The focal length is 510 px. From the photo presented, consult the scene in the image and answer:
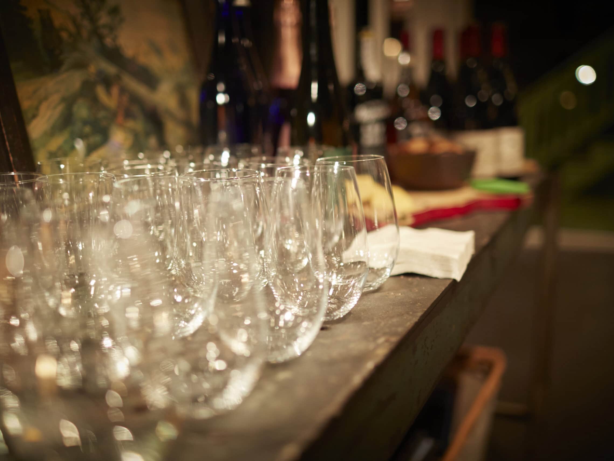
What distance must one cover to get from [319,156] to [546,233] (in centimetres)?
142

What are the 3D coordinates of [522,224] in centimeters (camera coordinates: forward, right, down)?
(121, 50, -1)

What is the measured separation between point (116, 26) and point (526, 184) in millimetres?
1027

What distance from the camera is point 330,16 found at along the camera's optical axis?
1093mm

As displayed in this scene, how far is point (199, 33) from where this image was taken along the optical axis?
3.92 ft

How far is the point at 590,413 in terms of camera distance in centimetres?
190

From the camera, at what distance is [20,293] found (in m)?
0.41

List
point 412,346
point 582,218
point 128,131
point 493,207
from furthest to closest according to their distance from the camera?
1. point 582,218
2. point 493,207
3. point 128,131
4. point 412,346

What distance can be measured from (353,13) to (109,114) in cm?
168

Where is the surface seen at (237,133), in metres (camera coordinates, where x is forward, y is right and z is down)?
(1.08, -0.15, -0.21)

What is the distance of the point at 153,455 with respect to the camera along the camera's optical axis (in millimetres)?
313

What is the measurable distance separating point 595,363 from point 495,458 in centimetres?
86

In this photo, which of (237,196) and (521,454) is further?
(521,454)

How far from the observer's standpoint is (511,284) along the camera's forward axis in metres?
3.50

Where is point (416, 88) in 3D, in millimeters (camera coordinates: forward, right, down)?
(2250, 479, -623)

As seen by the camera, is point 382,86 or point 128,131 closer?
point 128,131

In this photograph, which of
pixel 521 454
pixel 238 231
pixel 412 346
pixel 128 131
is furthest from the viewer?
pixel 521 454

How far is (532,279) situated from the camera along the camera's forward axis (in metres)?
3.60

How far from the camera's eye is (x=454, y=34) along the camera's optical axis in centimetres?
460

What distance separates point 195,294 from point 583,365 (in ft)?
7.59

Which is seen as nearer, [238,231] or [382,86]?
[238,231]

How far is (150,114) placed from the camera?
3.33 ft

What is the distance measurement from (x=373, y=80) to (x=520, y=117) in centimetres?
446
